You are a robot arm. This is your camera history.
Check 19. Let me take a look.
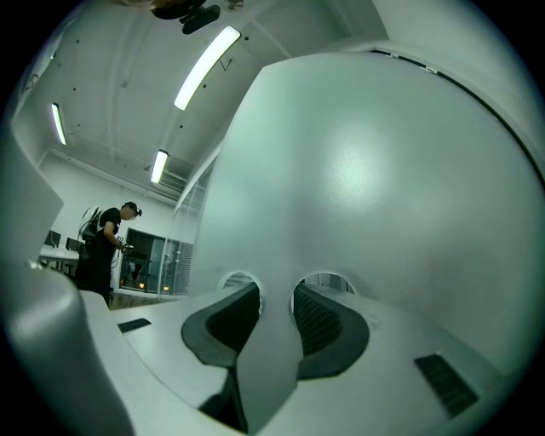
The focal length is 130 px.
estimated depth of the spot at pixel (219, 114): 198 centimeters
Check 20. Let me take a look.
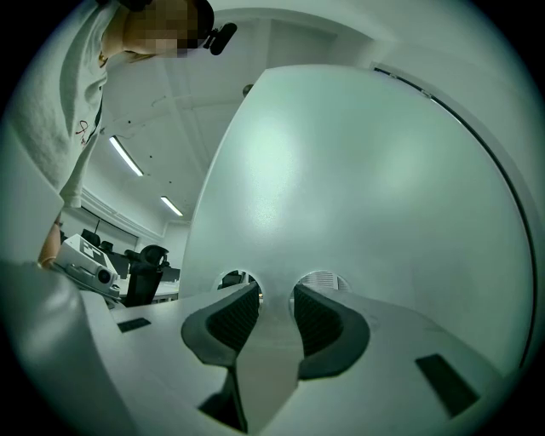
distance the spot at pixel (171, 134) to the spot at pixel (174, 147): 35 centimeters
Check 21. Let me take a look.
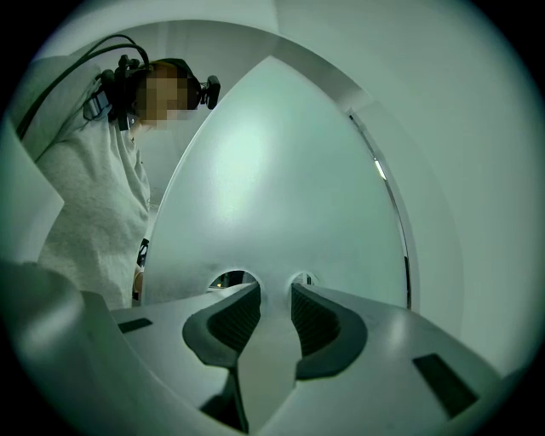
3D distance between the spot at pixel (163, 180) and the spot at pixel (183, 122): 232 centimeters
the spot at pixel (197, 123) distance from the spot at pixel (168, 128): 64 centimeters
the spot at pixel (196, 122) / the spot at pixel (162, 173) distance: 204 centimeters
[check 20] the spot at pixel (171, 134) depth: 183 centimeters
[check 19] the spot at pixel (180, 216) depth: 212 centimeters
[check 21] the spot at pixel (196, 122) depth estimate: 193 centimeters
